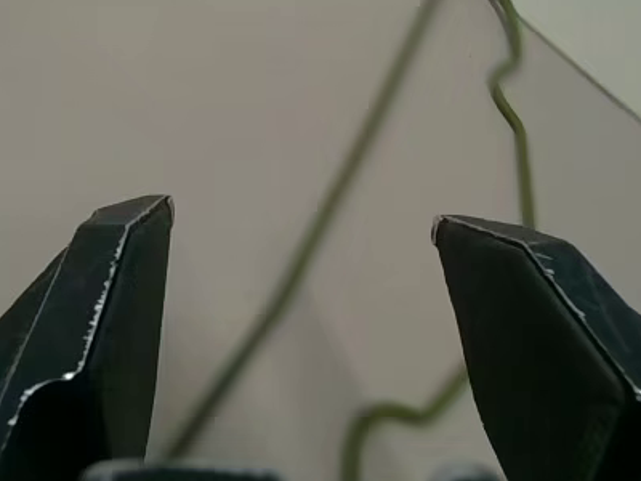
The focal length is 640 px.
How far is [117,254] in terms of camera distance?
0.071m

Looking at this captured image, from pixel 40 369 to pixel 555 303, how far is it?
0.053 m

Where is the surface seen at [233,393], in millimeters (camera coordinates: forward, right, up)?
(165, -22, -39)

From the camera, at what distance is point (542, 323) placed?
0.244ft

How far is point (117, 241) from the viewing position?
0.239 feet

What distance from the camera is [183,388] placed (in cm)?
15.8

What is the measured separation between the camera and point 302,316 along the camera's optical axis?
0.183 meters

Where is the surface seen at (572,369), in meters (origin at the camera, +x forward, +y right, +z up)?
(0.070, 0.026, -0.013)

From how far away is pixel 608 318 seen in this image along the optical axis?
0.070 meters

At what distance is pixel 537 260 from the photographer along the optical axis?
76 mm

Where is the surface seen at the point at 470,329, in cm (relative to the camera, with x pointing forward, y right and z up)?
(9.5, 2.1, -1.3)

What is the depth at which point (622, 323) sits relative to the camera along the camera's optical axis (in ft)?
0.228

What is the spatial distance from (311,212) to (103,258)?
0.432 ft

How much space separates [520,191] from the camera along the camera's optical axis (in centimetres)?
26.4
